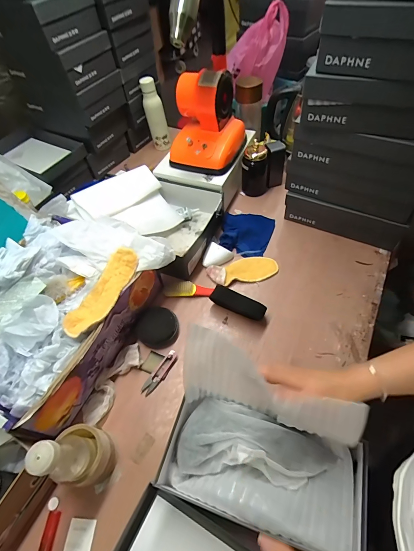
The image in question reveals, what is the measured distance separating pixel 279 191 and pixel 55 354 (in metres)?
0.754

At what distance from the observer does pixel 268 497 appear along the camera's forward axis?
1.408ft

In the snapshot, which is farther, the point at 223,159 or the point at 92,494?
the point at 223,159

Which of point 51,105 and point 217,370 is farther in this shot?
point 51,105

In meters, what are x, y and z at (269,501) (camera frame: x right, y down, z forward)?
(0.091, 0.329, 0.424)

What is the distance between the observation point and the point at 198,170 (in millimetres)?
818

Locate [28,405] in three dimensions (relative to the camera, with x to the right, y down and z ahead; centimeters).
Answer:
(-29.2, 21.3, 47.7)

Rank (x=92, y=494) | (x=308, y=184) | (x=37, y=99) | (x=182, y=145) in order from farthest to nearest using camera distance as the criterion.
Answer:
(x=37, y=99) > (x=182, y=145) > (x=308, y=184) > (x=92, y=494)

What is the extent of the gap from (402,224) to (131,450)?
2.472 feet

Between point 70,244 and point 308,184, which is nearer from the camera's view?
point 70,244

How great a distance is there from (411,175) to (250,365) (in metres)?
0.509

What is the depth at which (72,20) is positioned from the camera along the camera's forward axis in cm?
71.5

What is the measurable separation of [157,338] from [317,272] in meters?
0.426

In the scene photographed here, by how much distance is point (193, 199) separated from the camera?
0.865 meters

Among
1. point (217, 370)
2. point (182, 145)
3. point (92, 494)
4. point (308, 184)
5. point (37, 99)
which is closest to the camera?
point (217, 370)

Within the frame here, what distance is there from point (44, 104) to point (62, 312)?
712mm

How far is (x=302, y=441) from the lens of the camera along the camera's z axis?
1.507 feet

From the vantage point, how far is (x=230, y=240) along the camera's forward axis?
791 millimetres

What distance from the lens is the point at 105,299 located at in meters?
0.574

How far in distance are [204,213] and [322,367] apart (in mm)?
537

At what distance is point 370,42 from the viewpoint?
1.497 ft

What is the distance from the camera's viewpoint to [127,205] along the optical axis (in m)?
0.837

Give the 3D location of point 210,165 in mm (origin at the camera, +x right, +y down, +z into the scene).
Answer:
(10, -304, 802)
